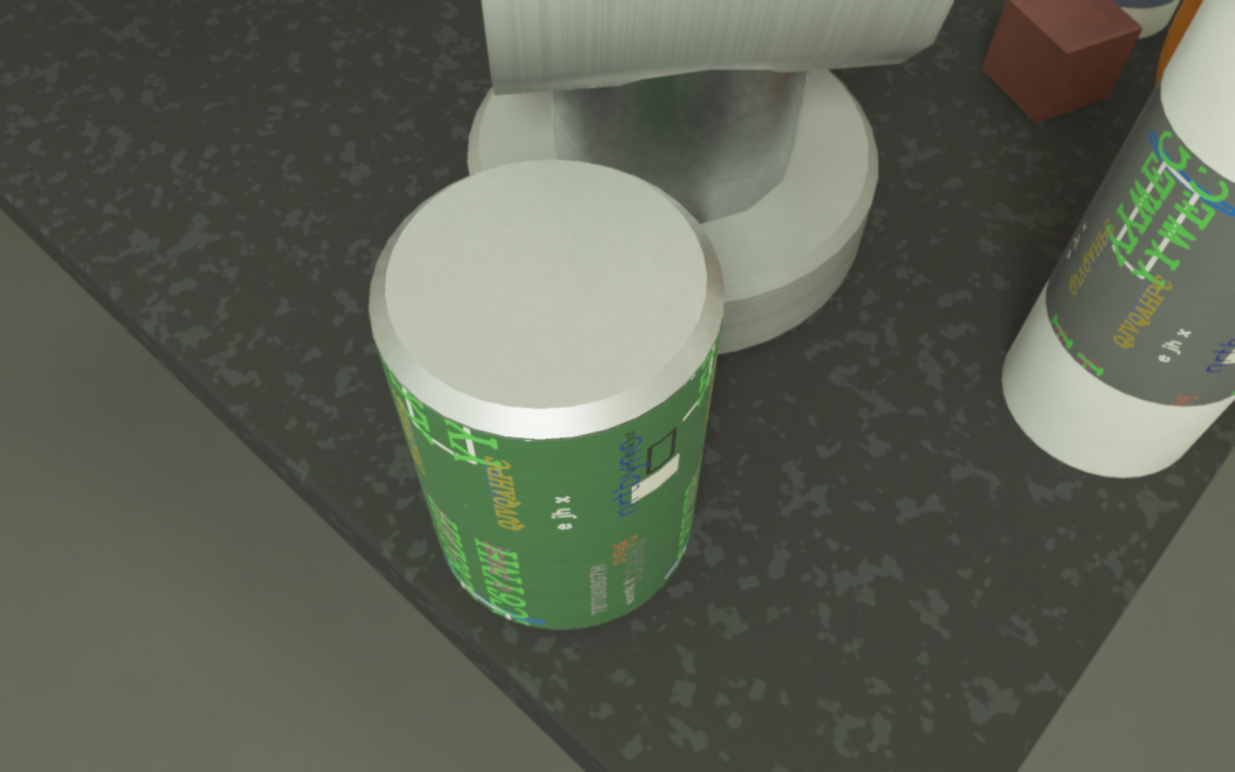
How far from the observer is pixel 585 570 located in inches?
9.80

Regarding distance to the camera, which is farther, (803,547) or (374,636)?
(374,636)

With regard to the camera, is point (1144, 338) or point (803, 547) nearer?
point (1144, 338)

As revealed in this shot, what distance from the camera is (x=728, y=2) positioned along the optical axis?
0.240 metres

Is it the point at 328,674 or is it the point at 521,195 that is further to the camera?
the point at 328,674

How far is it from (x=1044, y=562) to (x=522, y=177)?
7.34 inches

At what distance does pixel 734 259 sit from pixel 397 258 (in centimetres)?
12.8

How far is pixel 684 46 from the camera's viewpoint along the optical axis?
0.254 meters

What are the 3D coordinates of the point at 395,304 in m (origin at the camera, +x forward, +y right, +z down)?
(0.208, -0.045, -0.016)

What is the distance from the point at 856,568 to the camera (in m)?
0.296

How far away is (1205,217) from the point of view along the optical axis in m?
0.231

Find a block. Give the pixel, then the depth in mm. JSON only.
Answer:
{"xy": [1059, 53], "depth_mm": 372}

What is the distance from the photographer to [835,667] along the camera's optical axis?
28.0cm

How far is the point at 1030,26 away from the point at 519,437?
289 mm

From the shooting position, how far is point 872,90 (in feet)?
1.338

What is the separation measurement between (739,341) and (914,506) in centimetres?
7.3

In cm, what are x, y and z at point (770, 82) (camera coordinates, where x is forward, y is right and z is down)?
(28.3, 4.2, -8.3)

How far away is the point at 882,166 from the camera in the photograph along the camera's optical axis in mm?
384
